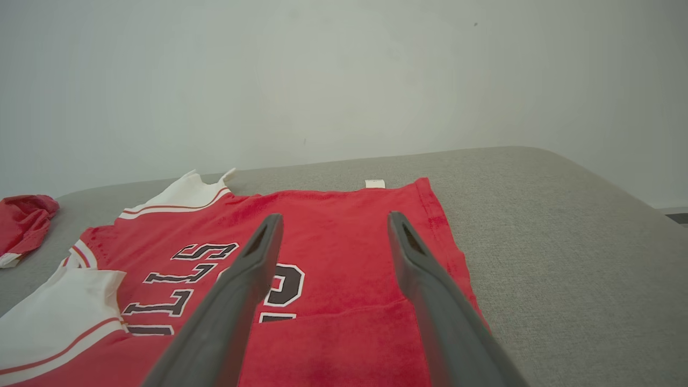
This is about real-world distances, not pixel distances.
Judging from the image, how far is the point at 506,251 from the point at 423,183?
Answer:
approx. 12.1 cm
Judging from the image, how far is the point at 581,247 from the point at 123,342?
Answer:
approx. 40.1 cm
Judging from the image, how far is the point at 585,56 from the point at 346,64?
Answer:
approx. 49.4 cm
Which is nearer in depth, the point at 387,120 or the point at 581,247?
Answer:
the point at 581,247
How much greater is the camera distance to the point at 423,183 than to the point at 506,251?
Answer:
approx. 8.6 cm
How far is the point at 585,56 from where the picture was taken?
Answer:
approx. 52.1 cm
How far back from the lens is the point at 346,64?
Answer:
approx. 56.2 cm
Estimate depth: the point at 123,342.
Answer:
approx. 19.7 cm
